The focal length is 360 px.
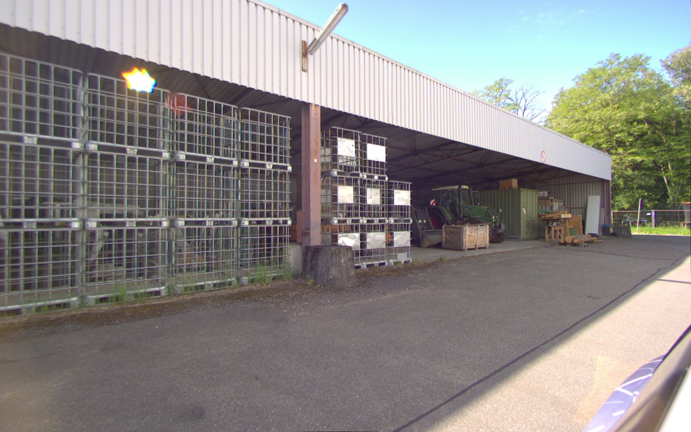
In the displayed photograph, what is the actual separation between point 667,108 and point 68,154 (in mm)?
50944

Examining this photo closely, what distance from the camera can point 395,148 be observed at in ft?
65.2

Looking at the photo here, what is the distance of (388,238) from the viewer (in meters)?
9.88

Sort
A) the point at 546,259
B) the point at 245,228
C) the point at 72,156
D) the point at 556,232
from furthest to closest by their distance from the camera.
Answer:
the point at 556,232
the point at 546,259
the point at 245,228
the point at 72,156

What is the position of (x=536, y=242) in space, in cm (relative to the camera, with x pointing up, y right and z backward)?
(-149, 983, -1799)

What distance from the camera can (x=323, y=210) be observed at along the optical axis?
29.5ft

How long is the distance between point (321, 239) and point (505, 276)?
15.2 feet

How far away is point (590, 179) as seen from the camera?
2661cm

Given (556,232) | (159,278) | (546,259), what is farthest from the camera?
(556,232)

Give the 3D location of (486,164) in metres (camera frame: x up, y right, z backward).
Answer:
(3.18, 10.11, -24.84)

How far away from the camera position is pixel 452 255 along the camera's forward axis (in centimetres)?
1212

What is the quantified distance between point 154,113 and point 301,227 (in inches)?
150

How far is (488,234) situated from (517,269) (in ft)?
19.4

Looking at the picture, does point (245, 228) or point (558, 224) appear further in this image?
point (558, 224)

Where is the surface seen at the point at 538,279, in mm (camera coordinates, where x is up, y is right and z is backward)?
(-1443, 4417, -7979)

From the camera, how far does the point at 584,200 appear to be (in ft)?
88.4

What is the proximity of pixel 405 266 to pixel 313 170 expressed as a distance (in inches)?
146

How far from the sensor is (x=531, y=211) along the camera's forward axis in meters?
20.6

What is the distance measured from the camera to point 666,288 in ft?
22.9

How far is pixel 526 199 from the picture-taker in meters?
20.3

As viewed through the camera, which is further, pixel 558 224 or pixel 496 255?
pixel 558 224

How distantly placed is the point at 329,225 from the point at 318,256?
3.18 metres

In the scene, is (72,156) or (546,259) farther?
(546,259)
